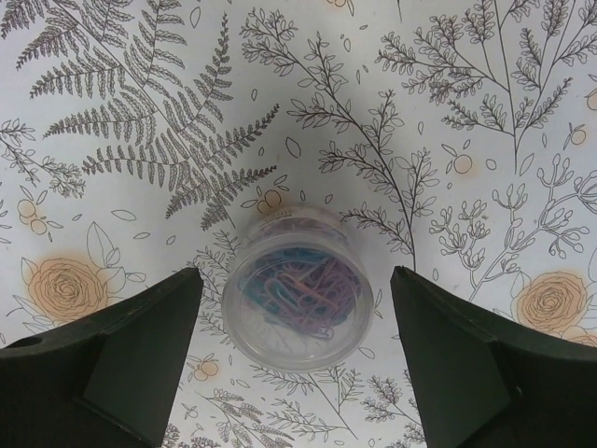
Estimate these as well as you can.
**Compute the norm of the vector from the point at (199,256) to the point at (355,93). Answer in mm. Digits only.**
112

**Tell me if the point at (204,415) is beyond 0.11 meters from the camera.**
yes

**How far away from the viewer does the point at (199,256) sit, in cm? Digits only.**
19.2

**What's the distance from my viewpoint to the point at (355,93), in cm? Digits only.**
16.6

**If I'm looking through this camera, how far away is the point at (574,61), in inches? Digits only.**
6.4

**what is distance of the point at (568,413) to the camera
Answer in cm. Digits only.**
5.5

